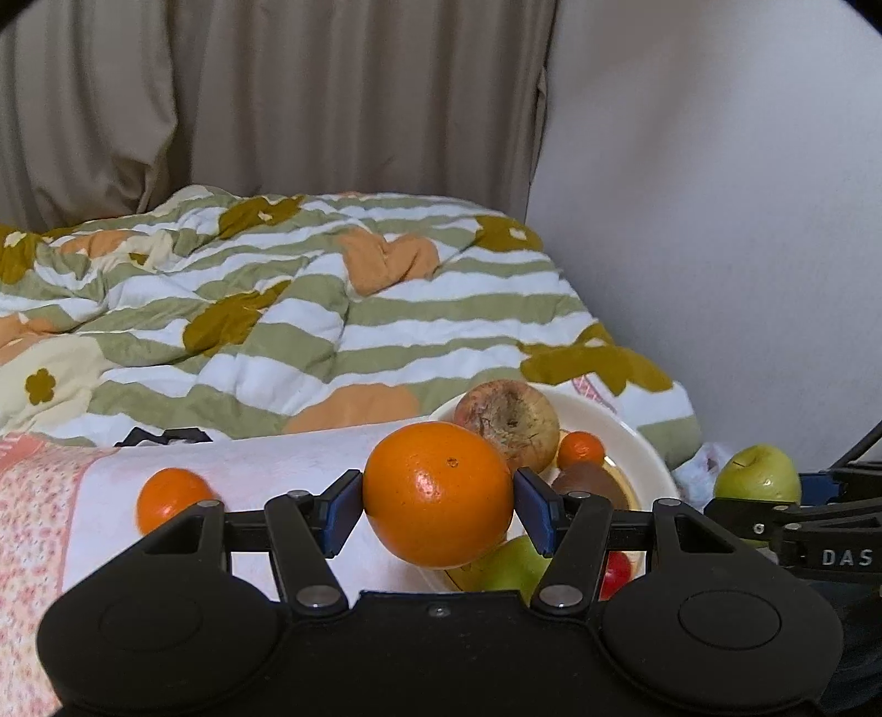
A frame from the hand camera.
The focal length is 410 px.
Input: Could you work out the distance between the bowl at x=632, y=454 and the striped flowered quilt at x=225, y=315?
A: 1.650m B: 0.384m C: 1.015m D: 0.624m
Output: D: 0.624m
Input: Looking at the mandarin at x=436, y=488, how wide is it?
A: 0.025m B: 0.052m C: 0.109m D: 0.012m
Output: B: 0.052m
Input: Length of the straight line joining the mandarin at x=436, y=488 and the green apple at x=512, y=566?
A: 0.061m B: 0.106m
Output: B: 0.106m
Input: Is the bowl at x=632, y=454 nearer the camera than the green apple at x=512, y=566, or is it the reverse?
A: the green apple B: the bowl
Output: A: the green apple
